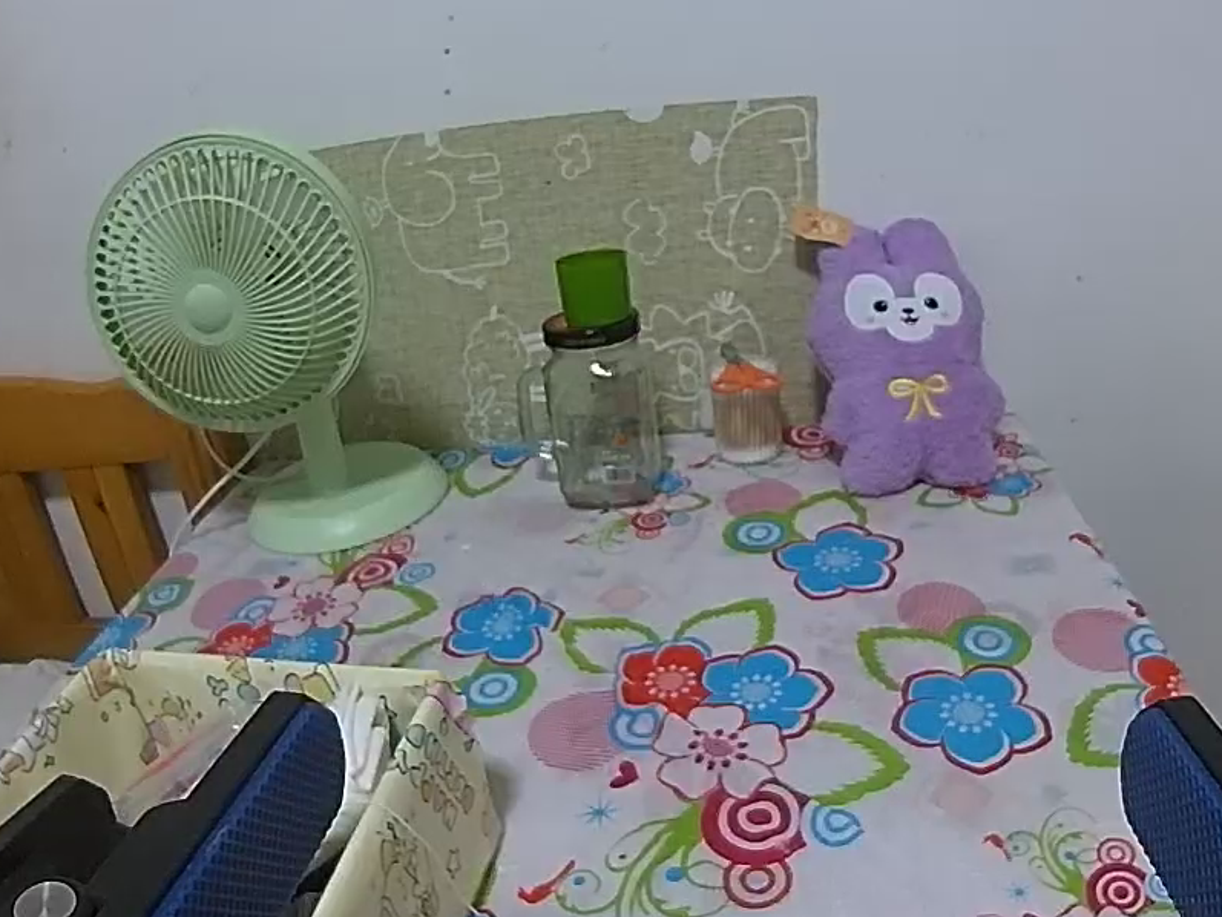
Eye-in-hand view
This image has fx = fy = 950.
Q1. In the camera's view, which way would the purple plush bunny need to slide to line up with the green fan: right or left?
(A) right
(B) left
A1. (B) left

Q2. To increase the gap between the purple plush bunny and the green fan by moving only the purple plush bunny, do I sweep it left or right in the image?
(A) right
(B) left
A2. (A) right

